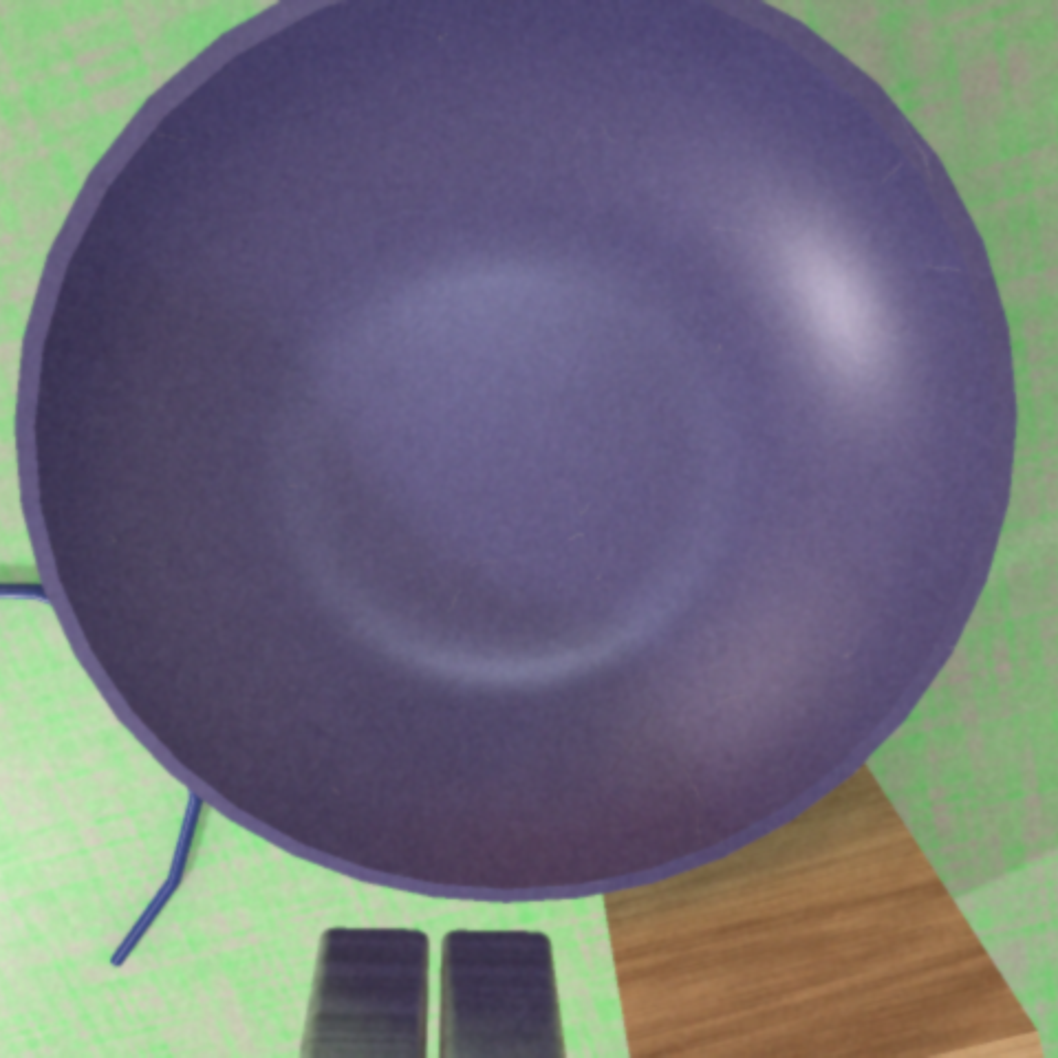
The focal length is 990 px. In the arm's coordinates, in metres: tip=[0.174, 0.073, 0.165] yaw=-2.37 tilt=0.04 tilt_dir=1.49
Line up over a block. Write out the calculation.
Block: at (812, 951)
Where the gripper would land: (455, 600)
Offset right in the picture ~ 0.059 m
Offset up in the picture ~ -0.042 m
Picture right, in the arm's axes = (cos(yaw), sin(yaw)) = (cos(-2.37), sin(-2.37)) = (-0.717, -0.697)
Picture up, in the arm's axes = (-sin(yaw), cos(yaw)) = (0.697, -0.717)
Move = offset right * picture right + offset up * picture up = 0.059 * (-0.717, -0.697) + (-0.042) * (0.697, -0.717) = (-0.072, -0.011) m
Goal = tip + move = (0.174, 0.073) + (-0.072, -0.011) = (0.102, 0.062) m
Length of the move = sqrt((-0.072)**2 + (-0.011)**2) = 0.073 m
Lined up before moving (within 0.02 m)? 0.073 >= 0.02, so no
